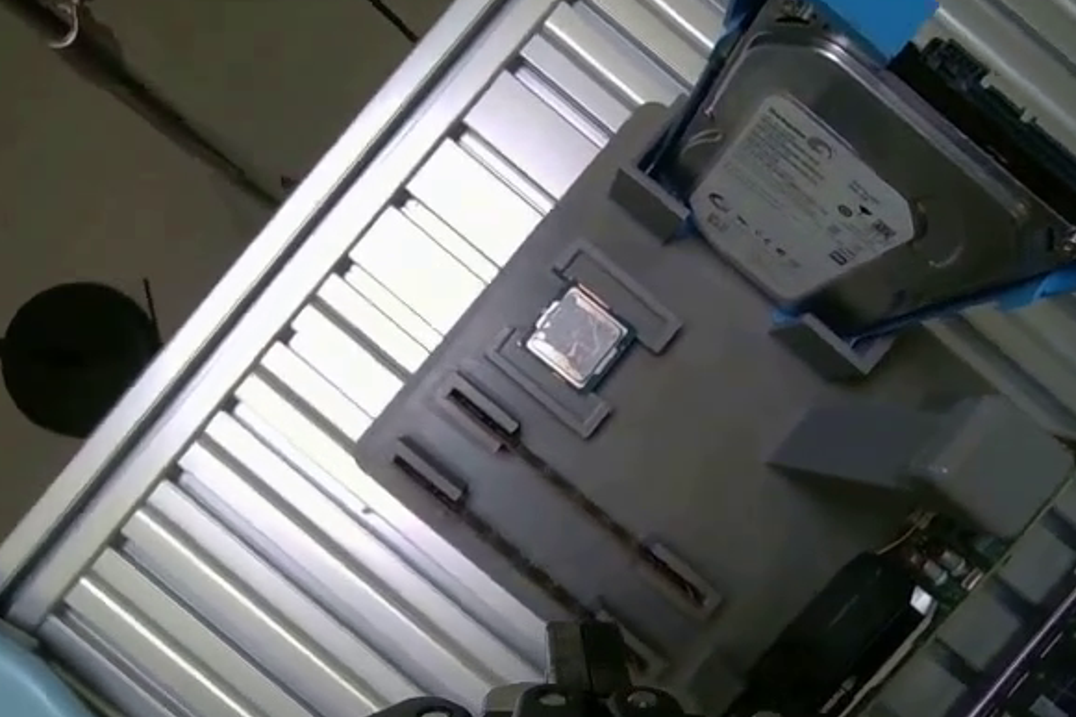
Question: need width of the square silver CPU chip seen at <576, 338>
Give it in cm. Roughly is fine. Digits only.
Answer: 4

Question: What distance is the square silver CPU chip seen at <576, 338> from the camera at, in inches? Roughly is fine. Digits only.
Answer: 12

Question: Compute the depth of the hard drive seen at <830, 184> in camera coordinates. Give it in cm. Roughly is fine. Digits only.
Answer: 22

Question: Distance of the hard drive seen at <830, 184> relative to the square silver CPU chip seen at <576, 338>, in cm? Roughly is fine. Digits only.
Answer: 12

